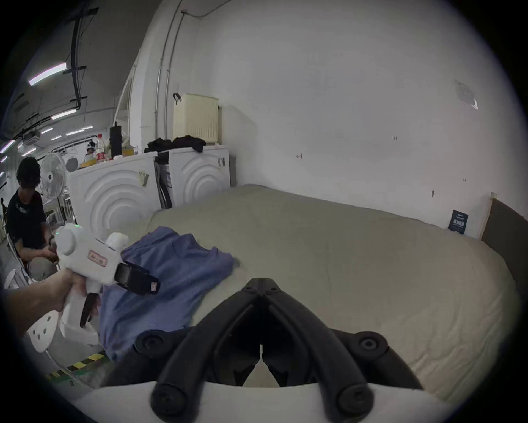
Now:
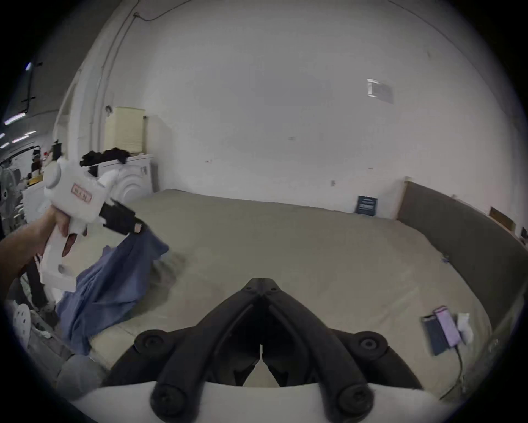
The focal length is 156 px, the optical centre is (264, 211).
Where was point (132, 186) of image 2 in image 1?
[208, 178]
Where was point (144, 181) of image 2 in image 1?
[222, 173]
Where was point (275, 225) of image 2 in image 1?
[393, 239]
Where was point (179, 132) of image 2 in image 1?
[264, 122]
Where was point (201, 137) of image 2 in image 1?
[292, 129]
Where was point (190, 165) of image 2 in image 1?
[277, 159]
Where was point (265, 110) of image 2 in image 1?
[365, 104]
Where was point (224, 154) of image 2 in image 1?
[320, 149]
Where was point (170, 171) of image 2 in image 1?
[251, 164]
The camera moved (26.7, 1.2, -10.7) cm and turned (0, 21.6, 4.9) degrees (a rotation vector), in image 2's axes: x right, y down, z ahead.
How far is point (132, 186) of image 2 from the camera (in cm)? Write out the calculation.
In image 1: (208, 178)
Lens distortion: too large to triangulate
Depth by eye ≈ 101.5 cm
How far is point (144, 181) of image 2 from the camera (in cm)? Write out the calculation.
In image 1: (222, 173)
Lens distortion: too large to triangulate
Depth by eye ≈ 115.0 cm
